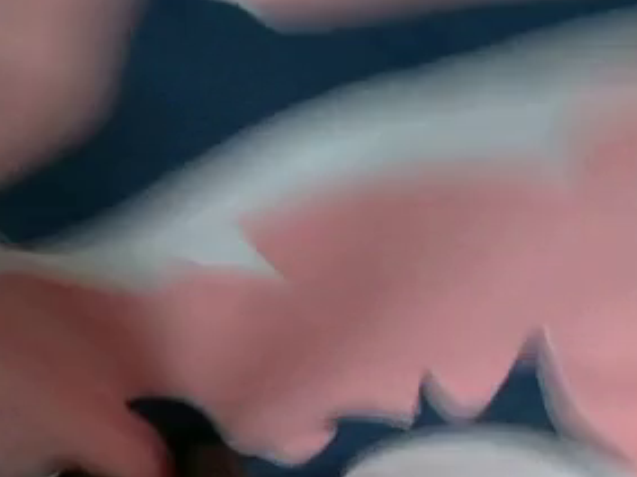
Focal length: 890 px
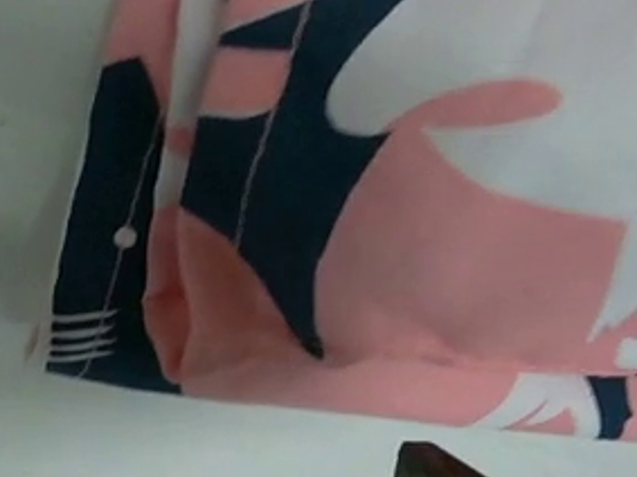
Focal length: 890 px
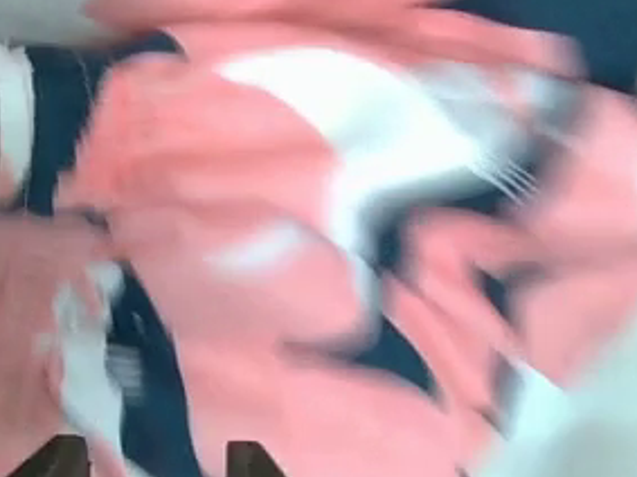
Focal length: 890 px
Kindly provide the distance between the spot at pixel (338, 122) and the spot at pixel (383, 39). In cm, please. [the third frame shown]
2.6cm.
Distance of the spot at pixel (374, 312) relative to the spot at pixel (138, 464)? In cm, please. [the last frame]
8.2cm.
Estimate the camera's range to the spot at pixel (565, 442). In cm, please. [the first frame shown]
21.6cm.
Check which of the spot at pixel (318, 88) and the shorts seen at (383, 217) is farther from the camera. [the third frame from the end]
The shorts seen at (383, 217).
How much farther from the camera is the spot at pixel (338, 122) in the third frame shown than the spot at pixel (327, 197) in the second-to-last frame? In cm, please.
8.4cm.
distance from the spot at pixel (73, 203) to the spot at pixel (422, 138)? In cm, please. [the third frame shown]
9.5cm.
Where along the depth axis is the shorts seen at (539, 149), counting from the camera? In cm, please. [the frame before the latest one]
16.2cm.
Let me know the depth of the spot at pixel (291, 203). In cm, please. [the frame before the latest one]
15.3cm.
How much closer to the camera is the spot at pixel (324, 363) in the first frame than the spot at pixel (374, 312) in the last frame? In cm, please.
9.7cm.
